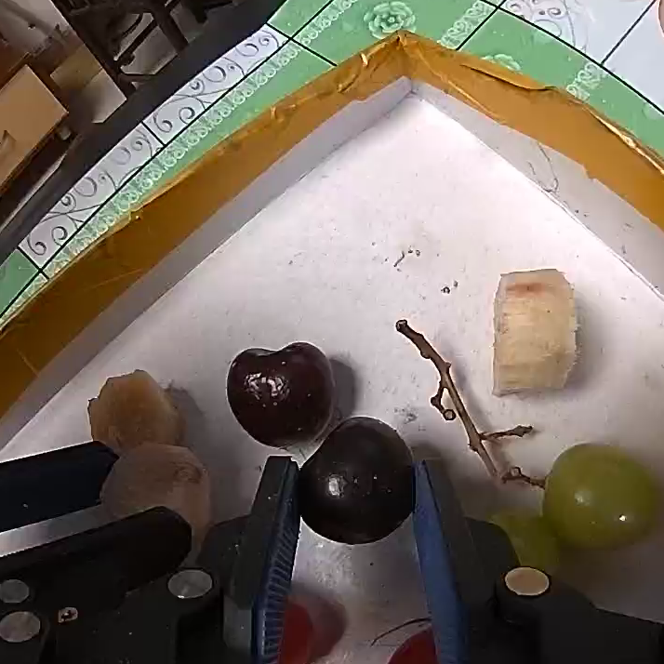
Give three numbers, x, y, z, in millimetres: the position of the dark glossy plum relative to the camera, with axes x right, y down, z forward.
(1, 34, 114)
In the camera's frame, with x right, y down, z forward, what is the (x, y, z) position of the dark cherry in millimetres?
(-18, 17, 144)
